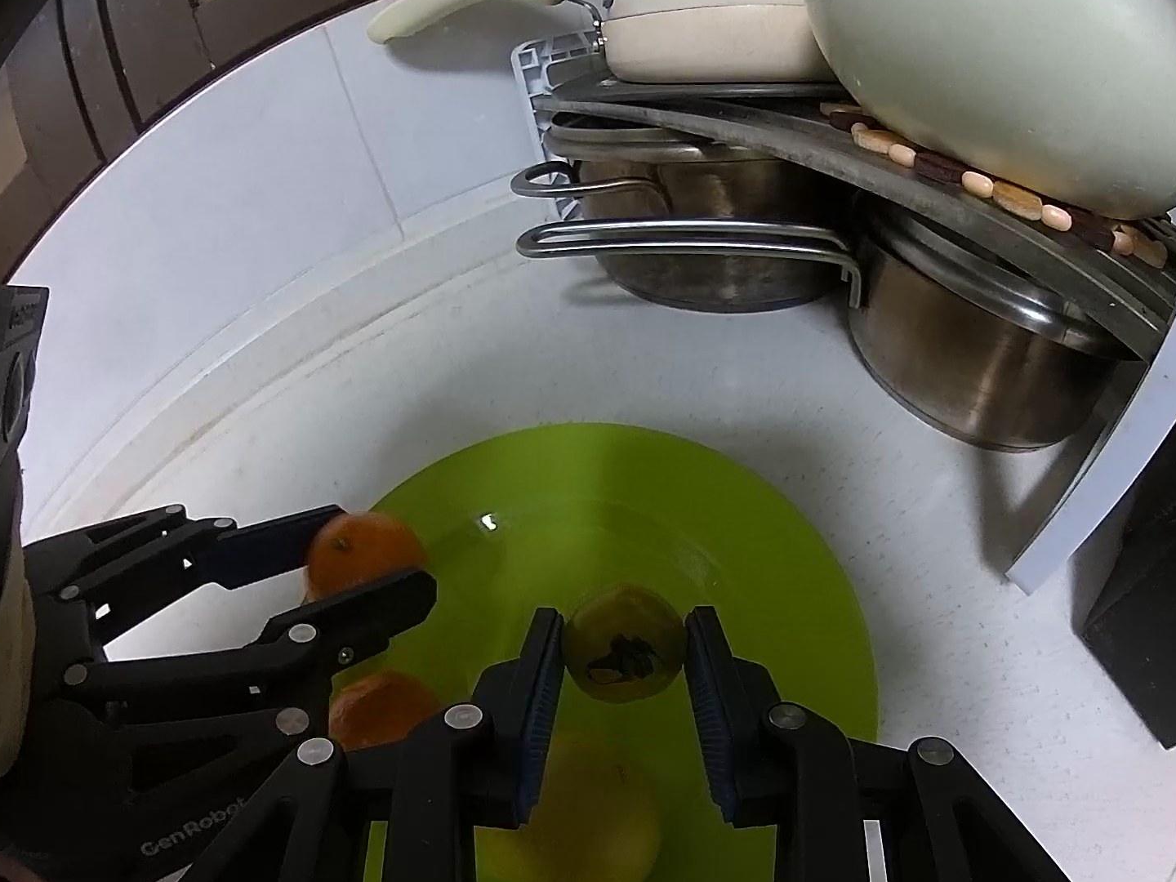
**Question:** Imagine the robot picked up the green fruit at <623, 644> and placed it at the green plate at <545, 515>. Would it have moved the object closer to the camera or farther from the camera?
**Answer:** farther

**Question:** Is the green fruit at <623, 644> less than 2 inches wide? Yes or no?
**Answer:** yes

